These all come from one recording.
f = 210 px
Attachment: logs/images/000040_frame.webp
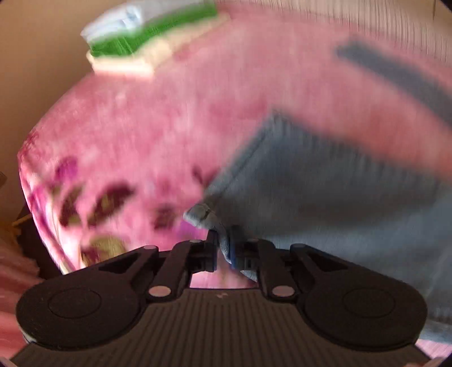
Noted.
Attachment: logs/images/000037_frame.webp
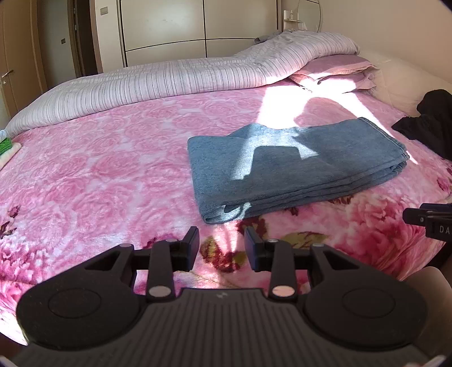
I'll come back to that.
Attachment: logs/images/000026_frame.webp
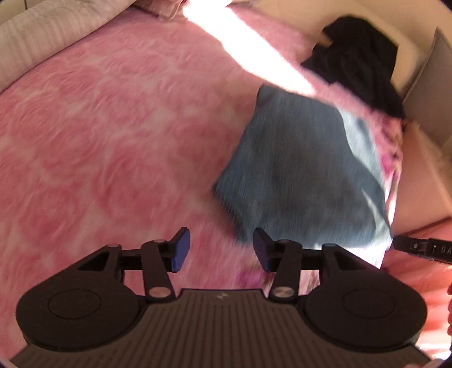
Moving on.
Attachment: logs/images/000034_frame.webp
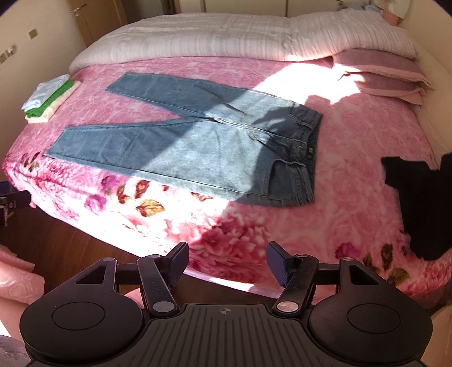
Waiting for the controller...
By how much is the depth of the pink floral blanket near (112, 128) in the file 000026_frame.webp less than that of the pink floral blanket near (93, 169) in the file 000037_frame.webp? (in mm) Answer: 136 mm
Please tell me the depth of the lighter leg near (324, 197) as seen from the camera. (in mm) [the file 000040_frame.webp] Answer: 186 mm
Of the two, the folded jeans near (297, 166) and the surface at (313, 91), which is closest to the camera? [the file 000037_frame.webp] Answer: The folded jeans near (297, 166)
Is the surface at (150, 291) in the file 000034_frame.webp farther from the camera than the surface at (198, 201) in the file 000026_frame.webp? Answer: No
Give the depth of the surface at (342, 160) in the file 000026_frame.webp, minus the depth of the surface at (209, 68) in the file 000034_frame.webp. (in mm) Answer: -506 mm
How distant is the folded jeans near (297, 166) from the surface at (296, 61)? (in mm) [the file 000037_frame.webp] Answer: 717 mm
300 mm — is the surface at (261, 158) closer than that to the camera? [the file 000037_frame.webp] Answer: No
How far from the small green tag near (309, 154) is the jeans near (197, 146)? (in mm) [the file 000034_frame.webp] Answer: 300 mm
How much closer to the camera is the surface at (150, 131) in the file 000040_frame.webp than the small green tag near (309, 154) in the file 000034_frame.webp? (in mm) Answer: 255 mm
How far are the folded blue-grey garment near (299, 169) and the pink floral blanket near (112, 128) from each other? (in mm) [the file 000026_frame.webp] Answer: 258 mm
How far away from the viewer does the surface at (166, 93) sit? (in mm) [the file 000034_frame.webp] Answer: 698 mm
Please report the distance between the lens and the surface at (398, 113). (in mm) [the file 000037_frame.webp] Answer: 682 mm
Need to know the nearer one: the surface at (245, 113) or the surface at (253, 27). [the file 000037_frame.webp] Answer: The surface at (245, 113)
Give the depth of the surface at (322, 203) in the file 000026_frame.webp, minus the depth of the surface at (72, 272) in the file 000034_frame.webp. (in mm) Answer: -686 mm
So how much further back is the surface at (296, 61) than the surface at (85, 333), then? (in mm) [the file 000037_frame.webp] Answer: 770 mm
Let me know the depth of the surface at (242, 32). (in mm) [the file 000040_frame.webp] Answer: 439 mm
